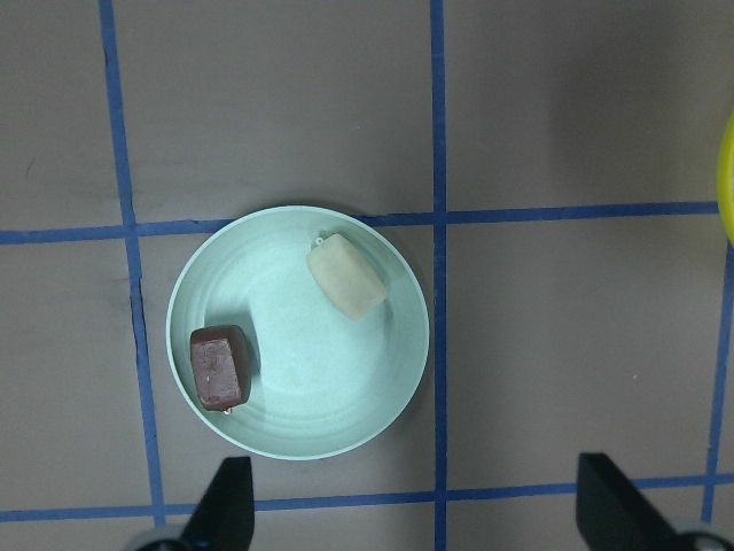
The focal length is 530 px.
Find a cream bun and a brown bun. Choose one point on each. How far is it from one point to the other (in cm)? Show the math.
Cream bun: at (345, 276), depth ≈ 39.0 cm
Brown bun: at (221, 365), depth ≈ 38.8 cm
Offset in the image plane ≈ 11.1 cm
Depth offset = 39.0 - 38.8 = 0.2 cm
Total distance = √(offset in the image plane² + depth offset²) = √(11.1² + 0.2²) = 11.1 cm
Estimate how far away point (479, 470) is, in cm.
46.0
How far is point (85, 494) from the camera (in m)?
0.449
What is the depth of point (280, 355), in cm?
43.1
